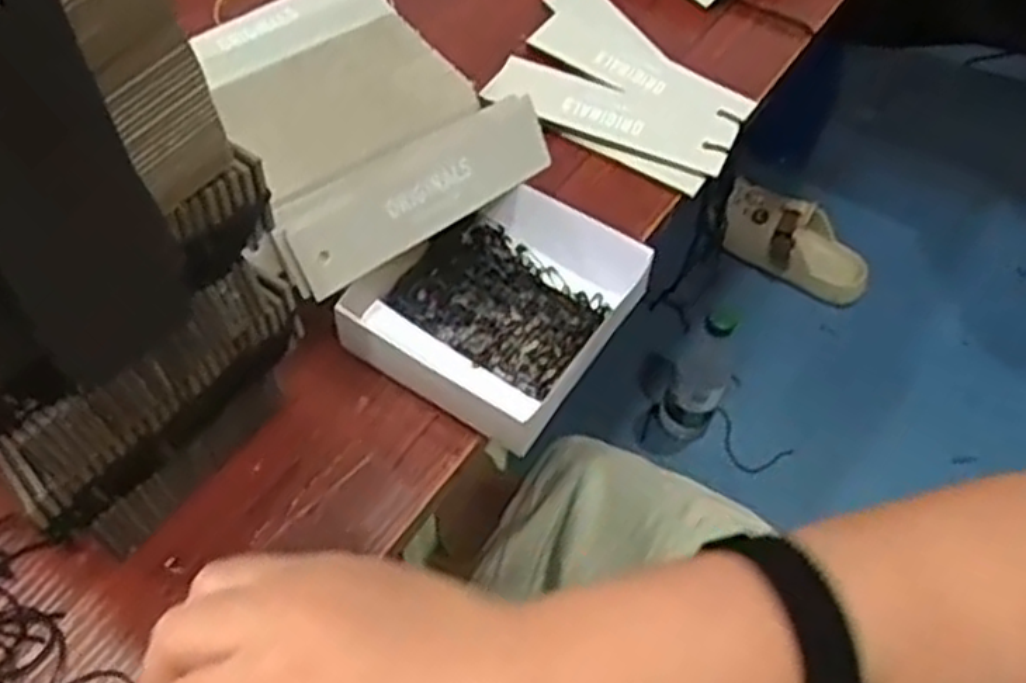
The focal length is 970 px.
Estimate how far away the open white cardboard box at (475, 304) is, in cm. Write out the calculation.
Edge pixels: (353, 283), (556, 412)
Actual size ≈ 10.4 cm
Apparent size = sqrt((556 - 353)^2 + (412 - 283)^2) = 241 px
Depth = focal length * actual size / apparent size = 970 * 10.4 / 241 = 41.9 cm
